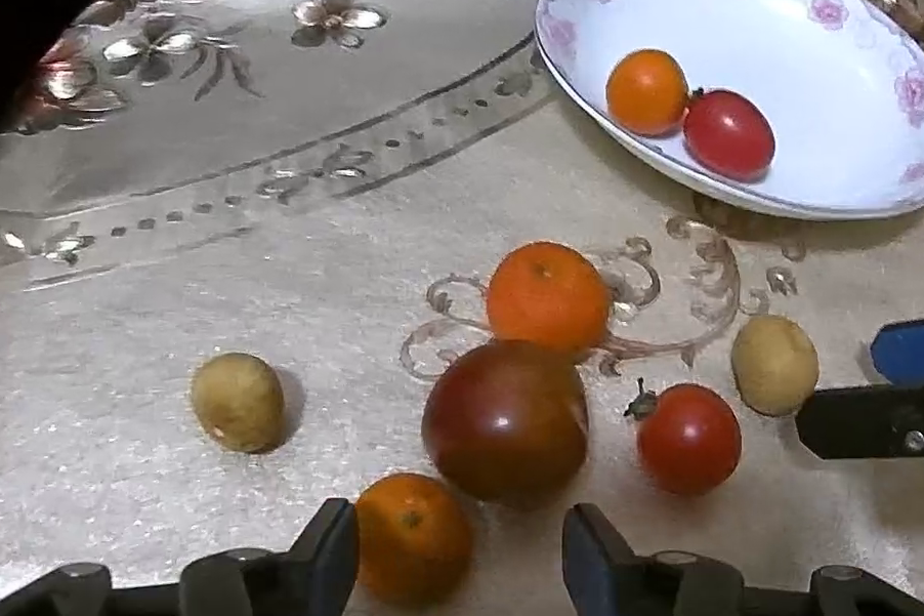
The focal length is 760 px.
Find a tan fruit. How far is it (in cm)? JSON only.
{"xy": [774, 358], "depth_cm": 20.7}
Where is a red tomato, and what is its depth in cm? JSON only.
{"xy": [723, 131], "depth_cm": 24.8}
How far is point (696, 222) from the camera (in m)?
0.262
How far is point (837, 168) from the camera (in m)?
0.271
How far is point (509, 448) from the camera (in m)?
0.177
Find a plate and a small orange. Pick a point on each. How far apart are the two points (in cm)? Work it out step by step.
Plate: pixel (861, 113), depth: about 28.9 cm
Small orange: pixel (547, 293), depth: about 20.7 cm
Offset in the image plane: about 17.5 cm
Depth offset = 28.9 - 20.7 = 8.2 cm
Total distance = sqrt(offset in the image plane^2 + depth offset^2) = sqrt(17.5^2 + 8.2^2) = 19.3 cm
